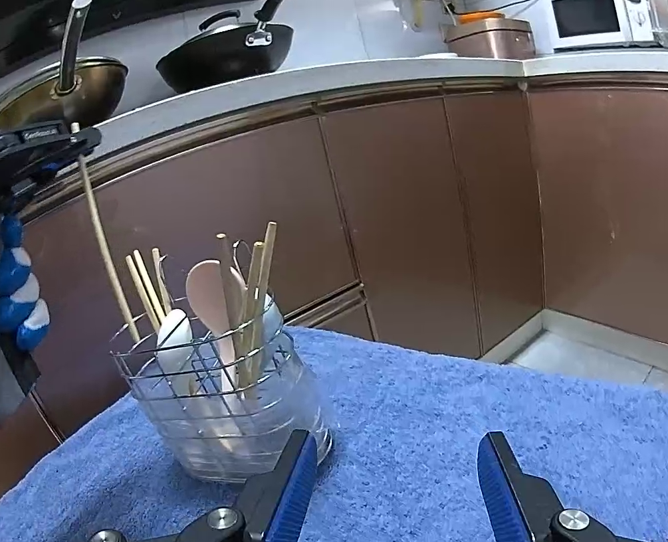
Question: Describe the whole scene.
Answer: A wire basket holding spoons and chopsticks stands on a blue cloth in a kitchen, with black gripper fingers at the bottom edge and another black gripper holding a stick at the left. Behind it, brown cabinets run beneath a pale counter that holds pans and a white microwave.

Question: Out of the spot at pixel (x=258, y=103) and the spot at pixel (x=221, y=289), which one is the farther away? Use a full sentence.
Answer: Comparing how far the spot at pixel (x=258, y=103) and the spot at pixel (x=221, y=289) are from the camera, the farther is the spot at pixel (x=258, y=103).

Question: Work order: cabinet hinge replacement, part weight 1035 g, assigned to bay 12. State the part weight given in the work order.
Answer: 1035 g

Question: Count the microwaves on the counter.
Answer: There is one microwave, partly in view at the top right.

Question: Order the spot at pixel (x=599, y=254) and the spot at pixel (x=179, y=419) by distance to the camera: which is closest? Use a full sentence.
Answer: Comparing the spot at pixel (x=599, y=254) with the spot at pixel (x=179, y=419), the nearer to the camera is the spot at pixel (x=179, y=419).

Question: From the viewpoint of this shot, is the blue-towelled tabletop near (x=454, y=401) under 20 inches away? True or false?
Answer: true

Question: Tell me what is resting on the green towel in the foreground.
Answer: The towel is blue; a wire utensil basket rests on it.

